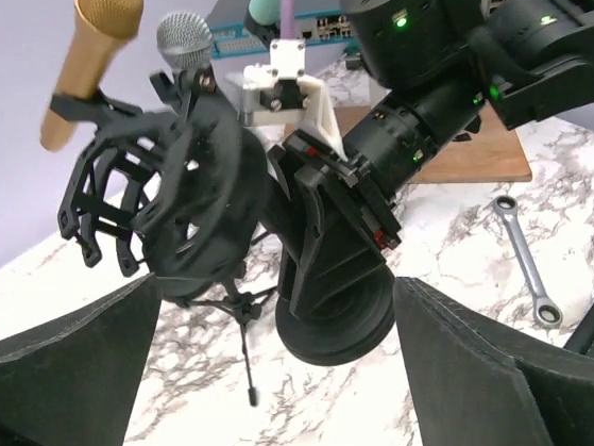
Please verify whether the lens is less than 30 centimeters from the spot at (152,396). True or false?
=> False
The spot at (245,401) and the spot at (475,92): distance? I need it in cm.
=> Straight line: 43.2 centimeters.
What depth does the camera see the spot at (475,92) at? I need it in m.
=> 0.284 meters from the camera.
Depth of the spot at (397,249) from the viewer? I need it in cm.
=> 64.6 centimeters or so.
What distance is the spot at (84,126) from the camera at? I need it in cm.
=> Roughly 70.1 centimeters.
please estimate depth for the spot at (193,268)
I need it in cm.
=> 18.4 centimeters.
